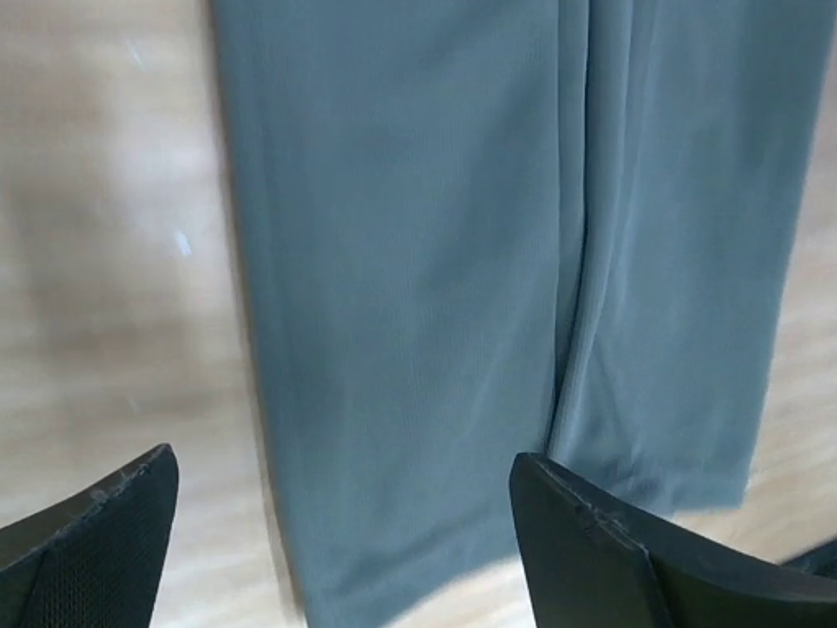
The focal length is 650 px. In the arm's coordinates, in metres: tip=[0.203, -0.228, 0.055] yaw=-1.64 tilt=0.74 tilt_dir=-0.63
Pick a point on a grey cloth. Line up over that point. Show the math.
Grey cloth: at (516, 204)
Where the gripper would land: (283, 414)
Offset right in the picture ≈ 0.078 m
Offset up in the picture ≈ 0.060 m
Picture right, in the arm's axes = (cos(yaw), sin(yaw)) = (cos(-1.64), sin(-1.64)) = (-0.069, -0.998)
Picture up, in the arm's axes = (-sin(yaw), cos(yaw)) = (0.998, -0.069)
Move = offset right × picture right + offset up × picture up = 0.078 × (-0.069, -0.998) + 0.060 × (0.998, -0.069) = (0.054, -0.082) m
New position = tip + move = (0.203, -0.228) + (0.054, -0.082) = (0.257, -0.310) m
Distance to move = √(0.054² + (-0.082)²) = 0.098 m
Lined up before the move (within 0.02 m)? 0.098 ≥ 0.02, so no
